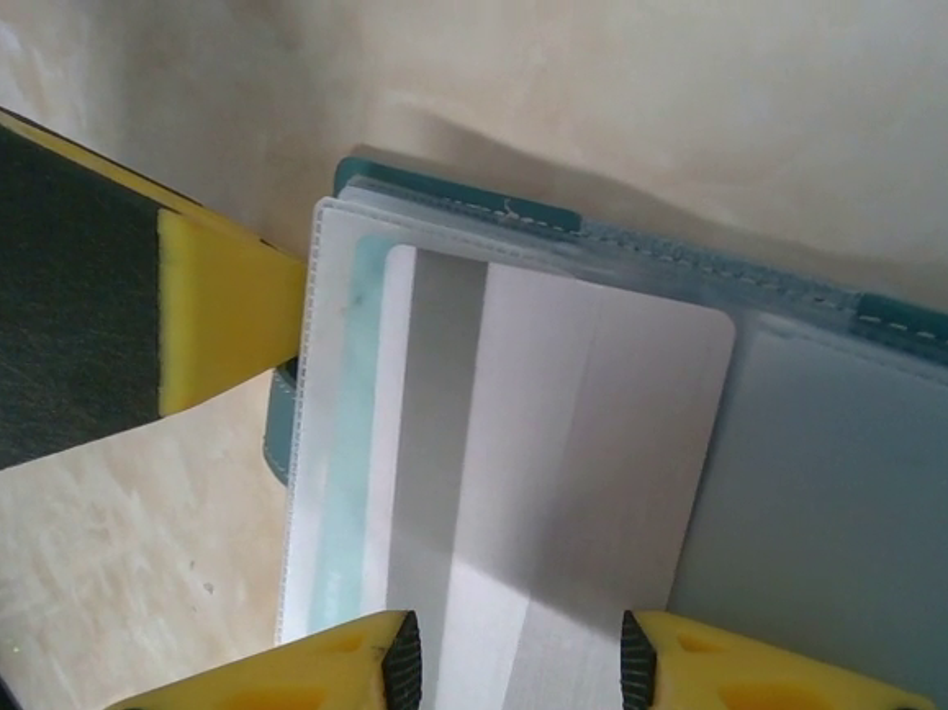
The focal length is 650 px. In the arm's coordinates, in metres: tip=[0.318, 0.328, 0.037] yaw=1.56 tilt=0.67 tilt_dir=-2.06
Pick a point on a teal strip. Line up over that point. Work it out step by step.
Teal strip: pixel (347, 491)
Going straight down, the gripper lands at: (558, 614)
Gap right in the picture: about -0.045 m
Gap up in the picture: about 0.014 m
Picture right, in the arm's axes = (cos(yaw), sin(yaw)) = (cos(1.56), sin(1.56)) = (0.011, 1.000)
Picture up, in the arm's axes = (-sin(yaw), cos(yaw)) = (-1.000, 0.011)
Move = gap right * picture right + gap up * picture up = -0.045 * (0.011, 1.000) + 0.014 * (-1.000, 0.011) = (-0.014, -0.045) m
Target = tip + move = (0.318, 0.328) + (-0.014, -0.045) = (0.304, 0.283) m
Length of the move = sqrt((-0.014)^2 + (-0.045)^2) = 0.047 m
Lined up before moving (within 0.02 m)? 0.047 >= 0.02, so no
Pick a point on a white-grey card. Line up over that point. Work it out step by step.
White-grey card: pixel (550, 426)
Going straight down, the gripper lands at: (558, 614)
Gap right in the picture: about -0.001 m
Gap up in the picture: about 0.031 m
Picture right, in the arm's axes = (cos(yaw), sin(yaw)) = (cos(1.56), sin(1.56)) = (0.011, 1.000)
Picture up, in the arm's axes = (-sin(yaw), cos(yaw)) = (-1.000, 0.011)
Move = gap right * picture right + gap up * picture up = -0.001 * (0.011, 1.000) + 0.031 * (-1.000, 0.011) = (-0.031, -0.001) m
Target = tip + move = (0.318, 0.328) + (-0.031, -0.001) = (0.287, 0.327) m
Length of the move = sqrt((-0.031)^2 + (-0.001)^2) = 0.031 m
Lined up before moving (within 0.02 m)? 0.031 >= 0.02, so no
